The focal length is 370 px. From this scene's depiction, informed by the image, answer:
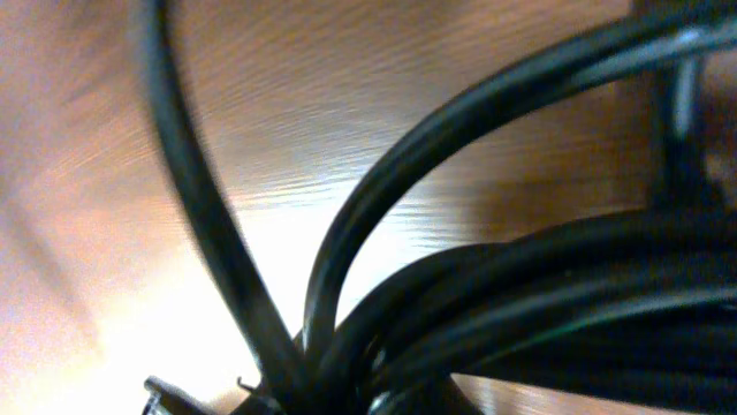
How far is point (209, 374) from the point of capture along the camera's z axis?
1.137ft

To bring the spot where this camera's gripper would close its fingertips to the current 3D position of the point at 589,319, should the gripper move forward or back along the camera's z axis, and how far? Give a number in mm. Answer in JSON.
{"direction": "back", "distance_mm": 34}

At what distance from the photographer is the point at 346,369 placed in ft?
0.252

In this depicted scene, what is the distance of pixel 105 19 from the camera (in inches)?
5.88

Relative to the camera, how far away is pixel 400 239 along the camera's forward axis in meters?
0.109

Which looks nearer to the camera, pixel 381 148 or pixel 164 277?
pixel 381 148

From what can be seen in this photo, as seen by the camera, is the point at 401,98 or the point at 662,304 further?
the point at 401,98

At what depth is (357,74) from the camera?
0.299ft

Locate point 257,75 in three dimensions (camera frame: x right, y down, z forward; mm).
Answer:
(-32, -40, 112)

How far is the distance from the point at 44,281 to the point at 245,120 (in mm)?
914

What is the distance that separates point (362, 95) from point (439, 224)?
0.126 ft

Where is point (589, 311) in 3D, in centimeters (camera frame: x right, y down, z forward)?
(3.7, 1.7, 6.1)

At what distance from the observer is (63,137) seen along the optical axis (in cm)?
26.0

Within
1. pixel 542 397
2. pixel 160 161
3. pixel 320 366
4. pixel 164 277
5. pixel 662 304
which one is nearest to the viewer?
pixel 662 304

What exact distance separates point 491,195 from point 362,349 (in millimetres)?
44

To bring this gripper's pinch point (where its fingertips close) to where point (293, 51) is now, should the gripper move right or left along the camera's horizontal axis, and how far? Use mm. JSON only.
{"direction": "left", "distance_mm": 19}

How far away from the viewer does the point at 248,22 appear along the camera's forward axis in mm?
104

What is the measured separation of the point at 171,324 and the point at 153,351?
168 mm

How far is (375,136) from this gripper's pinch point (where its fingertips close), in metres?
0.053

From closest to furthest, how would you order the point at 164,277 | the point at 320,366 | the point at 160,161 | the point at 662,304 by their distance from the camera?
the point at 662,304 → the point at 320,366 → the point at 160,161 → the point at 164,277

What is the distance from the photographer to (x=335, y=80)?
0.096m

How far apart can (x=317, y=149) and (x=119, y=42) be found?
107mm

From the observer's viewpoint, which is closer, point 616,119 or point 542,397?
point 616,119

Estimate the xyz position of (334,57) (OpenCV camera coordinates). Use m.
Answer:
(-0.008, -0.037, 0.093)

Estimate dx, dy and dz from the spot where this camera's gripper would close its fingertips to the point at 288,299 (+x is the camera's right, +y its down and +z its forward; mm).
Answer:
(-35, 7, 76)

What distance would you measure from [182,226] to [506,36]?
7.61 inches

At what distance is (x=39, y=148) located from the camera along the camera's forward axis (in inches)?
12.42
